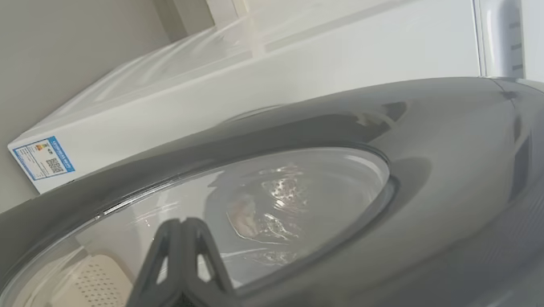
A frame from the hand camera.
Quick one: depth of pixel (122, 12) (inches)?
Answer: It's about 41 inches away.
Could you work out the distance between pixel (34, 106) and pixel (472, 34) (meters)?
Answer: Looks like 0.70 meters.
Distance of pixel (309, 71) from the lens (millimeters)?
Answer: 470 millimeters or so.
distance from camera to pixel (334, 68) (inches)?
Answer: The depth is 18 inches.
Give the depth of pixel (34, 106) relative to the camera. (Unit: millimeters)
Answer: Pixel (34, 106) sits about 688 millimeters away.
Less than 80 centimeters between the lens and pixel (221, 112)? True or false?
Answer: true
